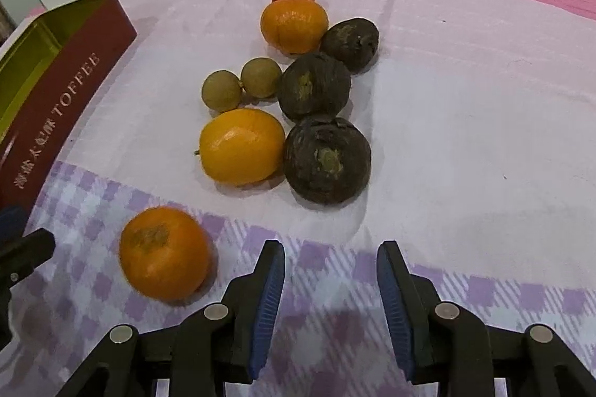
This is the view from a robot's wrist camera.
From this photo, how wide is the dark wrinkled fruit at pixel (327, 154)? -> 1.5 in
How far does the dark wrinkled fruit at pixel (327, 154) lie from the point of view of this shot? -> 5.3 in
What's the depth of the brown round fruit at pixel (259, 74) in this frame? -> 6.6 in
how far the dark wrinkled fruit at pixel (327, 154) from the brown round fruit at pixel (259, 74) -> 2.6 in
